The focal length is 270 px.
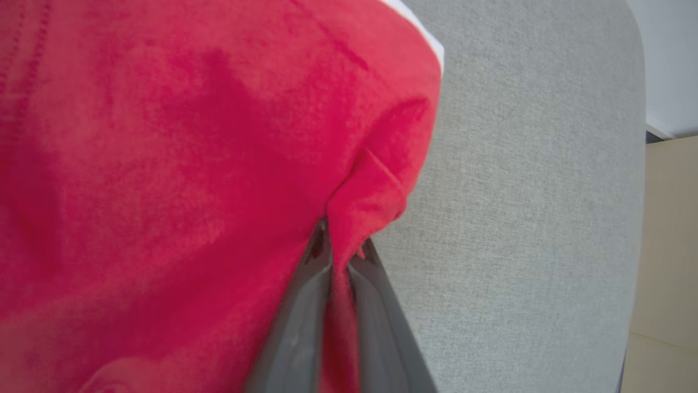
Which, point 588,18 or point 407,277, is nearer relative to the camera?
point 407,277

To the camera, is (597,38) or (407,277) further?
(597,38)

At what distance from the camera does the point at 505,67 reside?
0.562 feet

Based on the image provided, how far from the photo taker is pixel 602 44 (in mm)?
215

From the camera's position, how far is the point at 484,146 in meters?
0.162

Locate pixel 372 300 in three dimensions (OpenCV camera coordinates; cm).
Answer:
(0.6, 2.6, 6.6)

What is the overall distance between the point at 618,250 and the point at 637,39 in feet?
0.693

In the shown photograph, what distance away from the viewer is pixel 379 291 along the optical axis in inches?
2.63

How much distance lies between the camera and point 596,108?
7.94 inches

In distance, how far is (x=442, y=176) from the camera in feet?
0.495

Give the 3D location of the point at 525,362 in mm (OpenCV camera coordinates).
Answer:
(122, 115, 178)

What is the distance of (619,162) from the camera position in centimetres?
21.2

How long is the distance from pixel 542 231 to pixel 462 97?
0.105 meters

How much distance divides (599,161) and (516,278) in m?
0.119

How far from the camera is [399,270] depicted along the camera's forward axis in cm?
14.5

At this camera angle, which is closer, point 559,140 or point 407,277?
point 407,277

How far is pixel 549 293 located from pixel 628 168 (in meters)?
0.139

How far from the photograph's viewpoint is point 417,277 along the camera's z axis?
0.148 metres

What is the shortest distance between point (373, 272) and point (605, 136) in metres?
0.246

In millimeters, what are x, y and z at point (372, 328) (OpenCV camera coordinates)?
(6, 30, 61)

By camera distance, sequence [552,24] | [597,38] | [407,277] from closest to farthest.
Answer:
[407,277] → [552,24] → [597,38]

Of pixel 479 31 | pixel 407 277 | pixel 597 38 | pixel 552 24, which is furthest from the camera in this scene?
pixel 597 38

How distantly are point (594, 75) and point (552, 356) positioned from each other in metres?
0.218
